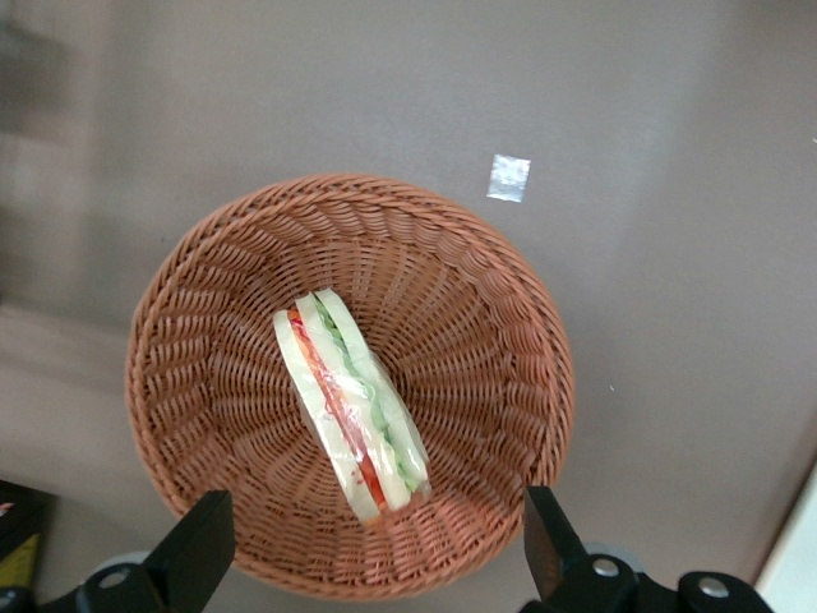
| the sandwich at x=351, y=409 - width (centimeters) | 4.9 |
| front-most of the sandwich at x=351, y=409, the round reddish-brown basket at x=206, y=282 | sandwich |
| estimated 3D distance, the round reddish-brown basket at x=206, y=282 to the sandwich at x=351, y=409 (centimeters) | 13.2 |
